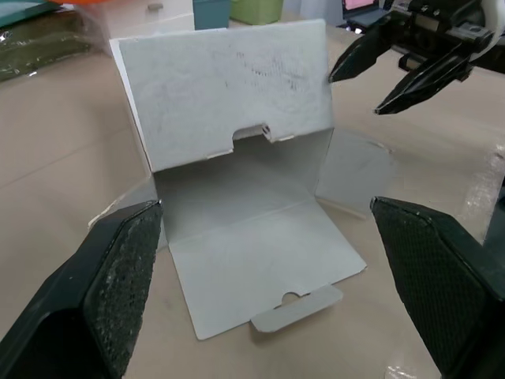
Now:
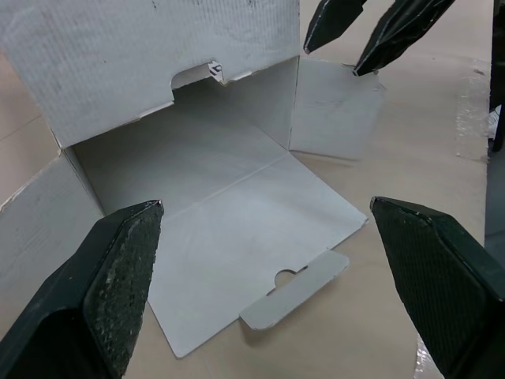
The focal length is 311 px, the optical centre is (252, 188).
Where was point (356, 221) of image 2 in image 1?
[357, 266]
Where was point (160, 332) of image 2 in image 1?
[187, 319]
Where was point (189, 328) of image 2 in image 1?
[210, 320]
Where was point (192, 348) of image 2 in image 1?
[209, 336]
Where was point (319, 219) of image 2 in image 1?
[327, 257]
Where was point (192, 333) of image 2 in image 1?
[211, 325]
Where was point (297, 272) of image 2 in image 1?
[301, 296]
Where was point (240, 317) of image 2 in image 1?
[250, 321]
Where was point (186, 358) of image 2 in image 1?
[205, 341]
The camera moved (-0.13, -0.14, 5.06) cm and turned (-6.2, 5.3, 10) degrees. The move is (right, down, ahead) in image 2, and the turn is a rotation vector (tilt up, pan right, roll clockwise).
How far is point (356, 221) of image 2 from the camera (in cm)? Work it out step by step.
Match in image 1: (357, 266)
Lens distortion: small
Corrected for the turn = (357, 266) rotated by (6.2, -5.3, -10) degrees = (333, 214)
Disparity in x = 333 - 356 = -23 px
Pixels from centre = 333 - 252 = 81 px
Depth = (focal length × move right - pixels from centre × move ahead) / disparity = (311 × (-0.13) - 81 × 5.06) / (-23) = (-40.43 - 409.86) / (-23) = -450.29 / (-23) = 19.6 cm
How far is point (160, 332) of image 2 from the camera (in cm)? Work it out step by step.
Match in image 1: (187, 319)
Lens distortion: small
Corrected for the turn = (187, 319) rotated by (6.2, -5.3, -10) degrees = (180, 295)
Disparity in y = 295 - 332 = -37 px
Pixels from centre = 295 - 188 = 107 px
Depth = (focal length × move down - pixels from centre × move ahead) / disparity = (311 × (-0.14) - 107 × 5.06) / (-37) = (-43.54 - 541.42) / (-37) = -584.96 / (-37) = 15.8 cm
